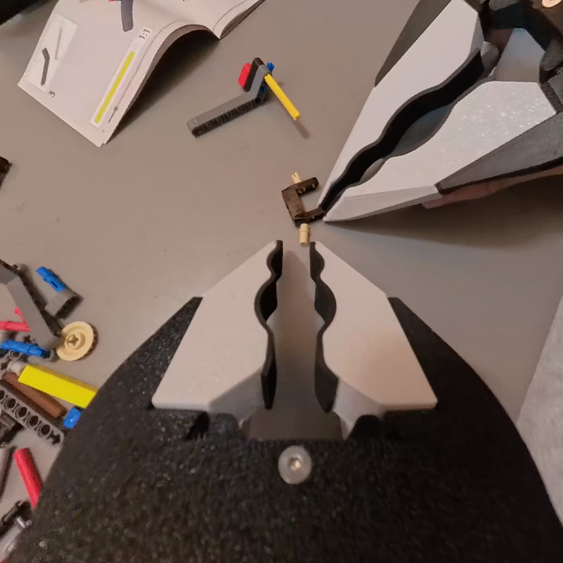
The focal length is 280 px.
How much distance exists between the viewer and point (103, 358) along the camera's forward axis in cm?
15.8

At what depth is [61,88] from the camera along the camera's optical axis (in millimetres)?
212

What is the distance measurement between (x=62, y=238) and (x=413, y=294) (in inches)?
8.48

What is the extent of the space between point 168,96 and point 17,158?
114 mm

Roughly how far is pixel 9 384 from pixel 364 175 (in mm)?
230

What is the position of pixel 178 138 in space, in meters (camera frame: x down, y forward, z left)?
(-0.100, 0.195, 0.071)

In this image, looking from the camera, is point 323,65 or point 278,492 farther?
point 323,65

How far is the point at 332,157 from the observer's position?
0.582 feet

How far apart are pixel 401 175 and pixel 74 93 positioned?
240 millimetres

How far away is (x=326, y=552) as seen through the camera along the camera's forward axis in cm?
4.1

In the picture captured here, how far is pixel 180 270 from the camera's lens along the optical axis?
168 mm

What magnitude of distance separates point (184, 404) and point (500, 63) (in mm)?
171

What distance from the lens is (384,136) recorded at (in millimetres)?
124

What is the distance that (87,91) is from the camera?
0.673 feet

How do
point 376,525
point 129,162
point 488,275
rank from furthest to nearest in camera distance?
point 129,162 → point 488,275 → point 376,525

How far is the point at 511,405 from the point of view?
128mm

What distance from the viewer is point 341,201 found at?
0.468 feet

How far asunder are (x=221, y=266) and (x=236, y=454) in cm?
12.3

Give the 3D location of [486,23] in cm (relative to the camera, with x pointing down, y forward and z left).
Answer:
(-10.2, 10.1, -8.1)

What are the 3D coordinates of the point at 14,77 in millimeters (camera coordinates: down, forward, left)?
(-163, 230, 211)

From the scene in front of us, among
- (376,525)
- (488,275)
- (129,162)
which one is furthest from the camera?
(129,162)

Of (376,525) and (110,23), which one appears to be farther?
(110,23)

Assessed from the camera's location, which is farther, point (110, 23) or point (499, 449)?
point (110, 23)
